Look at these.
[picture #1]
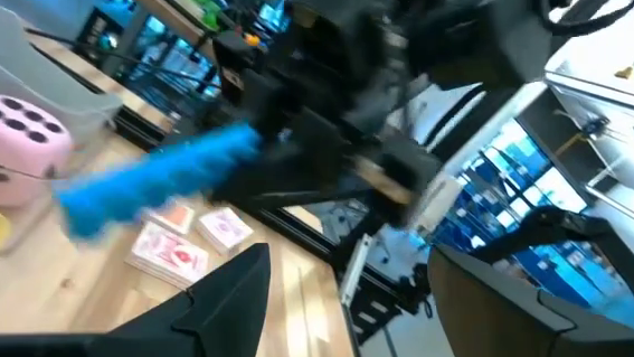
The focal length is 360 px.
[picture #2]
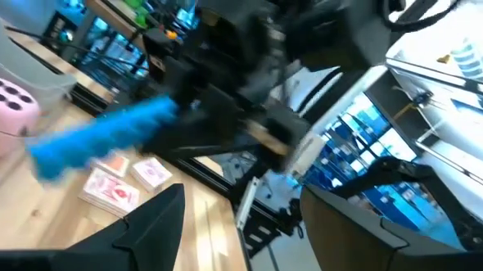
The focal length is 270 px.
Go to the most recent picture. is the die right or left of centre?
left
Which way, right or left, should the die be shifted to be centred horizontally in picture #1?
right
